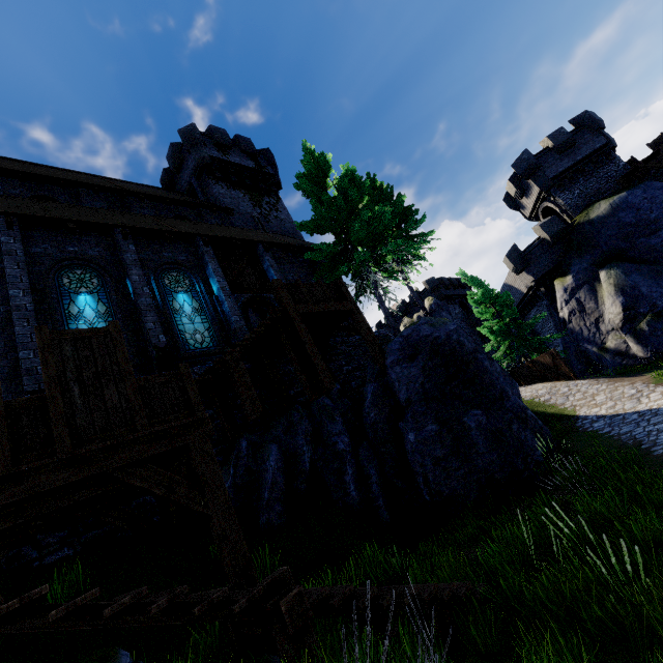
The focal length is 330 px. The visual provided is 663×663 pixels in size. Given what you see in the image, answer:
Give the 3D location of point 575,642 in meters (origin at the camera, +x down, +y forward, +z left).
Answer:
(3.23, 3.44, -2.53)

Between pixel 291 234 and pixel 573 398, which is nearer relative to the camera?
pixel 573 398

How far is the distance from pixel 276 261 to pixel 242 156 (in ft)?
46.9

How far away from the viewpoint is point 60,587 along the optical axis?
216 inches

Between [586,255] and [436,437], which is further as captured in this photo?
[586,255]

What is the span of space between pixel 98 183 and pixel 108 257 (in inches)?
347

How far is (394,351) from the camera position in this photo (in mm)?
11461

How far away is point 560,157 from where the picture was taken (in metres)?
26.4

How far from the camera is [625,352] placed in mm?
19875

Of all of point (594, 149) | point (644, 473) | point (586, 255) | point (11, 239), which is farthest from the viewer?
point (594, 149)

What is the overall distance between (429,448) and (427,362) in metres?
2.74

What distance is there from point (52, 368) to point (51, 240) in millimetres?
8147

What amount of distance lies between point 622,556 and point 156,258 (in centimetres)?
1481

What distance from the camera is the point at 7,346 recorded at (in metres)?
8.51

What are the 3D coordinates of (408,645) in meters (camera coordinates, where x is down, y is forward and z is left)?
(3.68, 3.88, -0.90)

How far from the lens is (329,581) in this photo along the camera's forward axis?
6523 mm

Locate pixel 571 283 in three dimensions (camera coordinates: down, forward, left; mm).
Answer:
(-3431, 23609, -17080)

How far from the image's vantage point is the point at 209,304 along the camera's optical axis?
42.1ft

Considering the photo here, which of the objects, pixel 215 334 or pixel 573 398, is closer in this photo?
pixel 215 334

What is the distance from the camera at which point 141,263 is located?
12211 millimetres

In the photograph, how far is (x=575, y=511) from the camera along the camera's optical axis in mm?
7371

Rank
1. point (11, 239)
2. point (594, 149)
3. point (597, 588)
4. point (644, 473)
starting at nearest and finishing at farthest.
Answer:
point (597, 588) → point (644, 473) → point (11, 239) → point (594, 149)

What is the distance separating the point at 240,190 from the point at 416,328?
18.9 meters
